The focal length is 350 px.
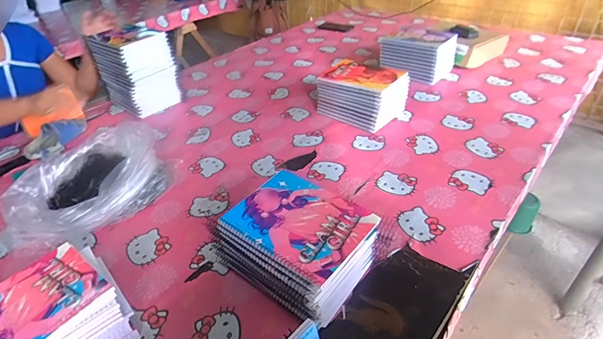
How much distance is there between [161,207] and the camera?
75.8 centimetres

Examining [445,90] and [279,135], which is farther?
[445,90]

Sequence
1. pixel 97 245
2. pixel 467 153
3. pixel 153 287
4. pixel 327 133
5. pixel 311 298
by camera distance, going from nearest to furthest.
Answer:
1. pixel 311 298
2. pixel 153 287
3. pixel 97 245
4. pixel 467 153
5. pixel 327 133

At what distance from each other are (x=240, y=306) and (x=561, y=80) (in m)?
1.300

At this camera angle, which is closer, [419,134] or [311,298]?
[311,298]

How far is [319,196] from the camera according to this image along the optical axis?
0.560 m

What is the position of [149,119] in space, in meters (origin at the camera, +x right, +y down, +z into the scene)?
(-0.479, -0.157, 1.108)

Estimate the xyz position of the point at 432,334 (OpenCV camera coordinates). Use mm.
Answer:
(187, 236, 502)

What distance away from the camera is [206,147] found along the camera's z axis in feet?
3.103

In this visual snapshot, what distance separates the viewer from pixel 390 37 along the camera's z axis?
4.149 feet

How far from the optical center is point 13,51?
3.864ft

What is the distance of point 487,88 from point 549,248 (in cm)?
115.5

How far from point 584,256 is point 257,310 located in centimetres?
193.8

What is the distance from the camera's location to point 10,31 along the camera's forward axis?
1.181 meters

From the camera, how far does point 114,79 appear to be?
43.19 inches

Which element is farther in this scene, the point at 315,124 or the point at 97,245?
the point at 315,124

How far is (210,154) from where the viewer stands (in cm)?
91.7

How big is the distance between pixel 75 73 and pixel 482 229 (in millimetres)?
1403

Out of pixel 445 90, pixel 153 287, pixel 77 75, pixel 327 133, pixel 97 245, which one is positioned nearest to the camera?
pixel 153 287

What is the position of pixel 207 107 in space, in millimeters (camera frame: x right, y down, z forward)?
(-305, -201, 1139)

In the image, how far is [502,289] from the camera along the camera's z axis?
1581 millimetres

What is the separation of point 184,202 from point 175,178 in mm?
92

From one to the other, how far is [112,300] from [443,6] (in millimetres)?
1954
